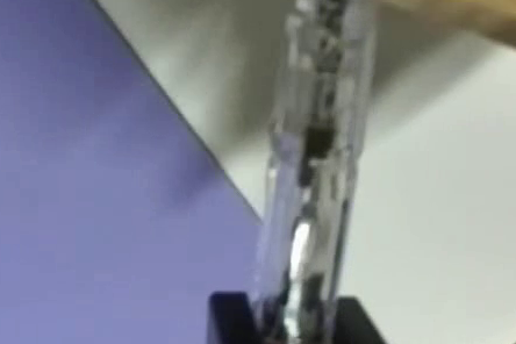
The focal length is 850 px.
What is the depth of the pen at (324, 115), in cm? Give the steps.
Real size ≈ 1.6 cm
Edges: (273, 108), (364, 121)
Size in the image = √((364 − 273)² + (121 − 108)²) = 92 px
Distance = focal length × real size / size in the image = 850 × 1.6 / 92 = 14.8 cm
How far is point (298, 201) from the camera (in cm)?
14.9
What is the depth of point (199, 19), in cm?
19.4
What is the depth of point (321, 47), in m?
0.141
